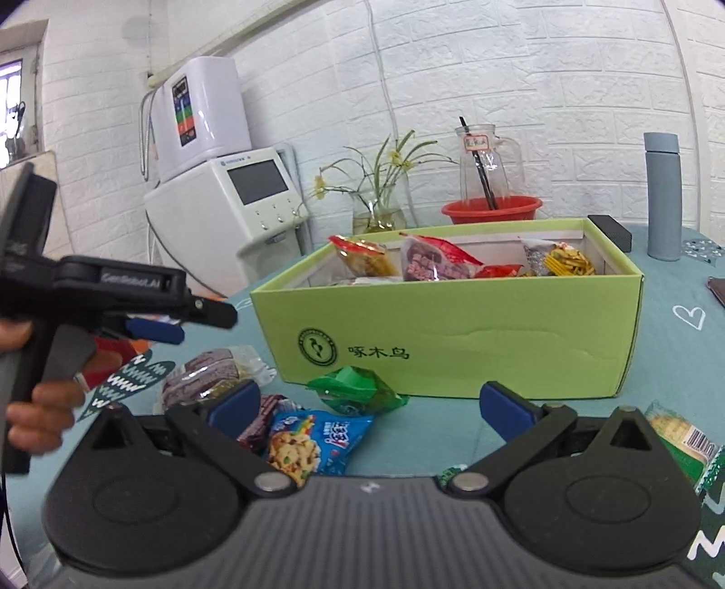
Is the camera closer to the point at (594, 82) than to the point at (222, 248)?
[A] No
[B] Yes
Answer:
B
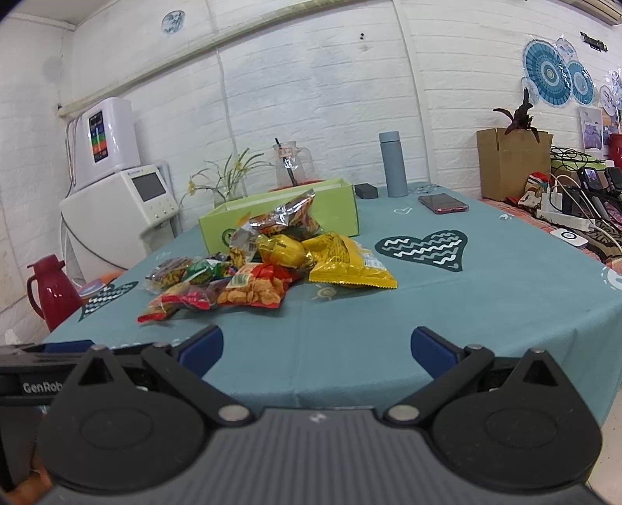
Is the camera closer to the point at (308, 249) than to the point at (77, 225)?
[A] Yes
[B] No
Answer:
A
